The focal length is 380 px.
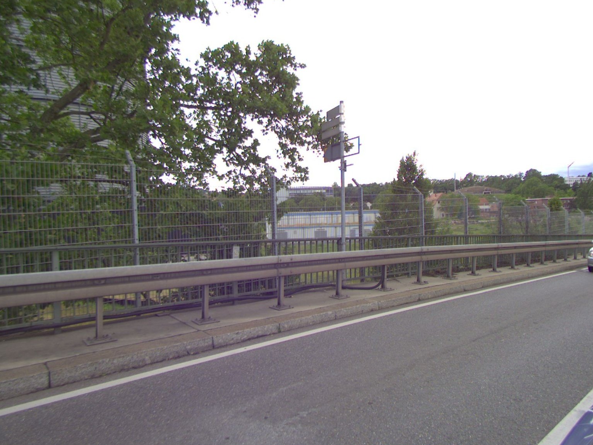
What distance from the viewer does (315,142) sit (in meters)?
10.0

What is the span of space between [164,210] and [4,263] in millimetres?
2310

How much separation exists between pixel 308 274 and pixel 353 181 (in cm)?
234

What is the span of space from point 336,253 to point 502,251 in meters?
6.87

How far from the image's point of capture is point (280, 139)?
12220mm

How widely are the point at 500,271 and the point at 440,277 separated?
9.48 feet

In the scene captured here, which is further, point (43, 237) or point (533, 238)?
point (533, 238)

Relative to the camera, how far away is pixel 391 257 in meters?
7.71

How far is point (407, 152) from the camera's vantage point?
14.2m

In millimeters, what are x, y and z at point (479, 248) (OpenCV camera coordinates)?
(4876, 655, 10324)

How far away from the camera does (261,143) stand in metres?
9.09

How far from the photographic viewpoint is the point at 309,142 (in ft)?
32.9

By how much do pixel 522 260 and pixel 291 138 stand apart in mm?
9639

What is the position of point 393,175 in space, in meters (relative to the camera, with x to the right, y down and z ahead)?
(3.57, -1.68, 14.28)

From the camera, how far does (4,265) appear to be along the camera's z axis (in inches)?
199

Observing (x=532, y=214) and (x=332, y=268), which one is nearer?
(x=332, y=268)

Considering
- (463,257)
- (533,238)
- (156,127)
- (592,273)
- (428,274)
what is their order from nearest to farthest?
(156,127)
(428,274)
(463,257)
(592,273)
(533,238)

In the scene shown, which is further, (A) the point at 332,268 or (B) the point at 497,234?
(B) the point at 497,234

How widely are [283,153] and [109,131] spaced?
441 centimetres

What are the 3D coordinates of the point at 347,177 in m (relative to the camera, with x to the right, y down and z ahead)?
(1.13, -0.98, 8.62)

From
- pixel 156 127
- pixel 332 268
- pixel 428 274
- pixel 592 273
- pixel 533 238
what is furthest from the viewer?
pixel 533 238

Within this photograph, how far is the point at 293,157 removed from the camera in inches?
386

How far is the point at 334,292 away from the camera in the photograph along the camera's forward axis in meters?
29.5
